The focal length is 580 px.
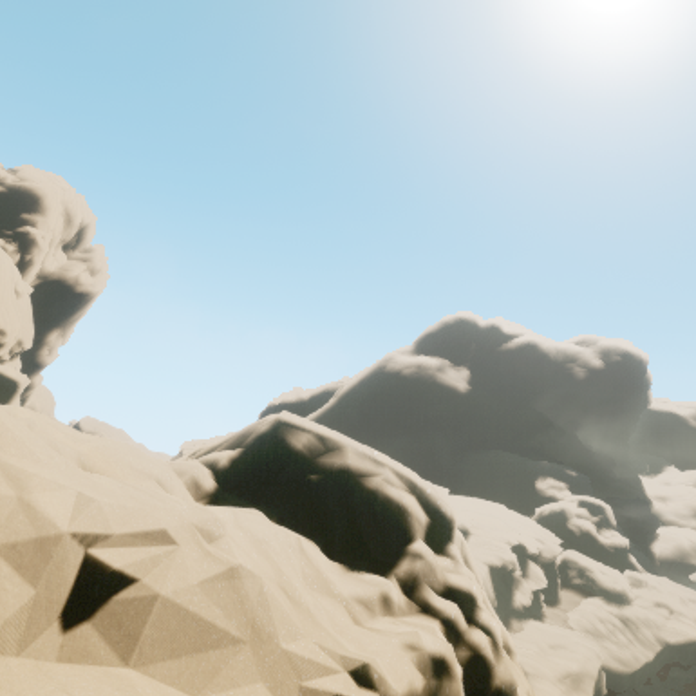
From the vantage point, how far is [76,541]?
12.8ft

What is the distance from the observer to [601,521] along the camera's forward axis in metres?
56.9

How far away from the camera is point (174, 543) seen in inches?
182

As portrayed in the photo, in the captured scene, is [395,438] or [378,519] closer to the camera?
[378,519]

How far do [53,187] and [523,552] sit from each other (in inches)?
2687

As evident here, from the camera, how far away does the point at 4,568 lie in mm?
3371

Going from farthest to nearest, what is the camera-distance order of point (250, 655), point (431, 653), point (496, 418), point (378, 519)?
point (496, 418) → point (378, 519) → point (431, 653) → point (250, 655)

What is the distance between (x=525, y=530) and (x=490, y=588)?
11960 millimetres

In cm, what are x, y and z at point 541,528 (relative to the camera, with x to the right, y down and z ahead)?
(1655, 1589, 5010)

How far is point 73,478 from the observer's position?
461 cm

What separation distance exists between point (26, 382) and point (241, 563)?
3702 cm

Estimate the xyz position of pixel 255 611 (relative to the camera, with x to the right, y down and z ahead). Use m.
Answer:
(-0.81, 2.31, 4.80)

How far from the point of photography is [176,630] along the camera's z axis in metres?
4.00

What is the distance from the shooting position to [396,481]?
8.85 m

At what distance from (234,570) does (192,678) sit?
1072mm

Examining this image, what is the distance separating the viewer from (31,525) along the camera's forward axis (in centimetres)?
369

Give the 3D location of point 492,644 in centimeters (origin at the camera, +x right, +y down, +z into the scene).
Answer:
(195, 407, 772)

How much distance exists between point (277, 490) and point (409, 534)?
207 centimetres

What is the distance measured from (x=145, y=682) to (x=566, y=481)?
68121 mm

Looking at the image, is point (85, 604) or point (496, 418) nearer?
point (85, 604)

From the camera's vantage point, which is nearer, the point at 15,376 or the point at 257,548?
the point at 257,548

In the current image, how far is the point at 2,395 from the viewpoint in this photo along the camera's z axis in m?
35.9

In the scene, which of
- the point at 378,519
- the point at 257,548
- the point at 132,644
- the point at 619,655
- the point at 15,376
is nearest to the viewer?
the point at 132,644
